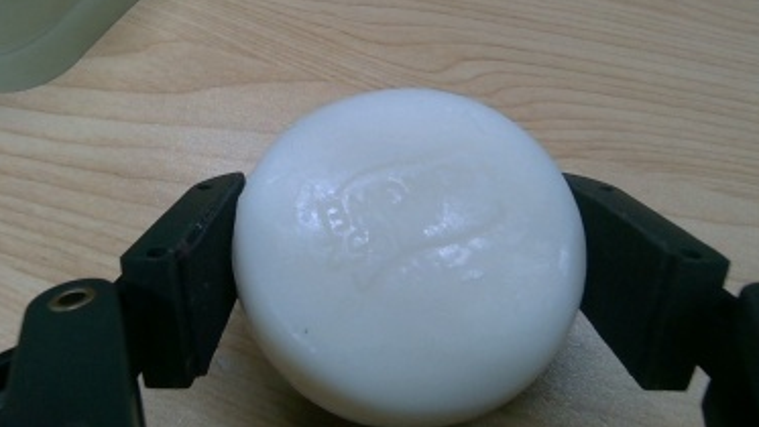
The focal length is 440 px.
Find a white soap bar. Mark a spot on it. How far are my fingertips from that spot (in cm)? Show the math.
Where the fingertips would meet: pixel (396, 212), depth ≈ 11.2 cm
White soap bar: pixel (407, 234), depth ≈ 6.8 cm
Forward = object depth - fingertip depth = 6.8 - 11.2 = -4.4 cm
Right of the fingertips ≈ -0.2 cm
Down from the fingertips ≈ 0.1 cm
Total distance = √(forward² + right² + down²) = √((-4.4)² + (-0.2)² + 0.1²) = 4.4 cm
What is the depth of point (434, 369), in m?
0.061
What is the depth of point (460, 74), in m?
0.143
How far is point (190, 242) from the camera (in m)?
0.068
